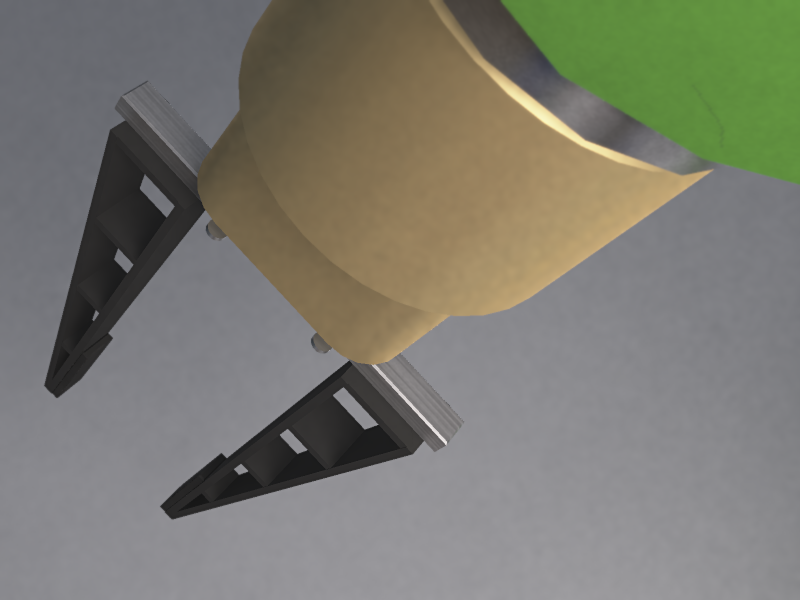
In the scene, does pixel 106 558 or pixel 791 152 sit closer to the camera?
pixel 791 152

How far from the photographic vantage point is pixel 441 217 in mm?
163

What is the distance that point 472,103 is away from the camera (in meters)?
0.145

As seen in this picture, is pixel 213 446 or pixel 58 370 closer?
pixel 58 370

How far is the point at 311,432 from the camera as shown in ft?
0.882

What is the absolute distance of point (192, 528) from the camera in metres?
0.458

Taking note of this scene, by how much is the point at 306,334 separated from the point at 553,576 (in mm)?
154

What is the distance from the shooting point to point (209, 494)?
1.032 feet

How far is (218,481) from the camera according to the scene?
0.318 m

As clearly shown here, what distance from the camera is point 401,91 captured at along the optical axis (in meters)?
0.151

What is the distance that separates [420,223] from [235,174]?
0.065m

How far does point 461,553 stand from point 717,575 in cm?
10.8

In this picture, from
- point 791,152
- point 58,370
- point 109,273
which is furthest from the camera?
point 58,370

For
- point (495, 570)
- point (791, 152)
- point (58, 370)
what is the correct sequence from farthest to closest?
point (495, 570) > point (58, 370) > point (791, 152)

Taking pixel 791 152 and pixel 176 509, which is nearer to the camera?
pixel 791 152

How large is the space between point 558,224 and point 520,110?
0.025 metres

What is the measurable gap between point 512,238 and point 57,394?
213mm

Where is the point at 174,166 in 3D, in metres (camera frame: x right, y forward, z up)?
(-0.051, 0.241, 0.030)

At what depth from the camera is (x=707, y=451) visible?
1.544 feet

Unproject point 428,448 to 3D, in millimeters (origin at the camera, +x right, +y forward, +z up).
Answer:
(13, 472, -66)

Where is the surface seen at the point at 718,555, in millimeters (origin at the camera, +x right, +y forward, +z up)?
(136, 453, -109)

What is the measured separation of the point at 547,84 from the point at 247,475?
0.675 ft

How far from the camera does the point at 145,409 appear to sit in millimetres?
479
